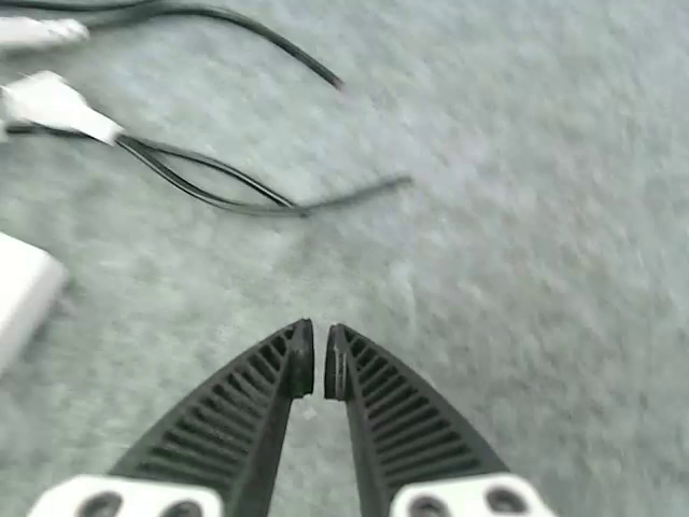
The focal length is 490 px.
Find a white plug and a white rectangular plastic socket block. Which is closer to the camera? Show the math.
White plug: pixel (23, 32), depth ~ 20.3 cm
White rectangular plastic socket block: pixel (32, 277), depth ~ 17.7 cm
Comparison: 17.7 < 20.3
Closer to the camera: white rectangular plastic socket block
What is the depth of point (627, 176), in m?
0.223
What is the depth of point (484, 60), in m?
0.238
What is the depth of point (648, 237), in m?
0.214
